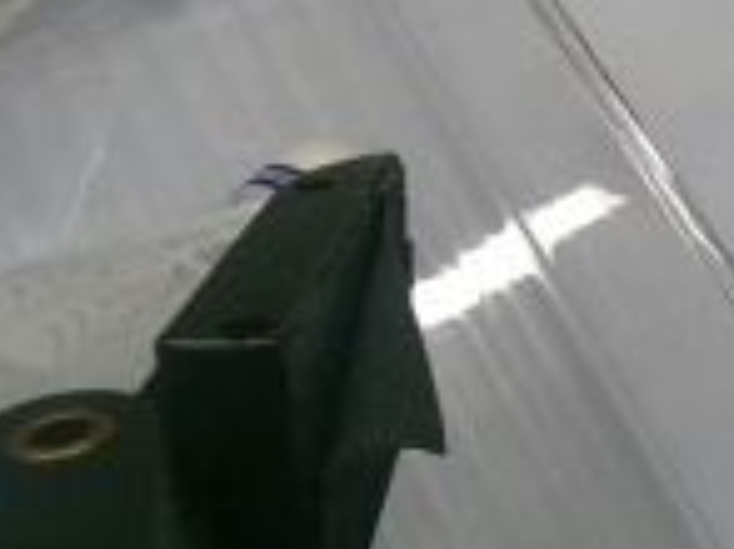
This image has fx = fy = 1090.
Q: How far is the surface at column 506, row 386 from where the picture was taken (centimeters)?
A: 20.7 centimeters
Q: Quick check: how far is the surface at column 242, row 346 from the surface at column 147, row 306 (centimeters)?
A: 8.5 centimeters
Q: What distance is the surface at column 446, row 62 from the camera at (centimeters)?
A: 23.8 centimeters
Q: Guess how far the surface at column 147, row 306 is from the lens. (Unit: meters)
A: 0.163 meters
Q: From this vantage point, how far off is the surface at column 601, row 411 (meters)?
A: 0.203 meters
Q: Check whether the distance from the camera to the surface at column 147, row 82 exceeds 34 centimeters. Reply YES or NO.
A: NO
